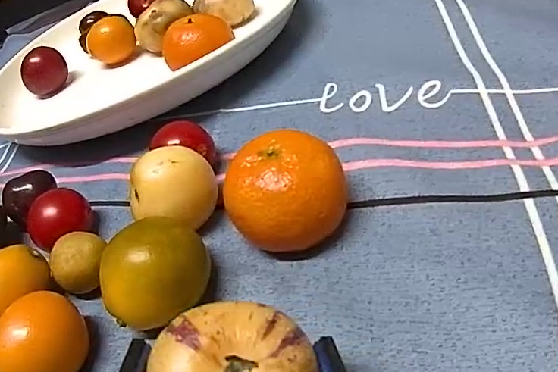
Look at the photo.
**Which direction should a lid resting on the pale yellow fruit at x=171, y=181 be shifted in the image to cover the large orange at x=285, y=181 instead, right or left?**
Right.

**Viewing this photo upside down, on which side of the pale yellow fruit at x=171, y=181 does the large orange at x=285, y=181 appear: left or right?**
Left.

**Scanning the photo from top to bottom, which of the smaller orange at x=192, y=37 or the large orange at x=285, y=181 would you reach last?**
The large orange.

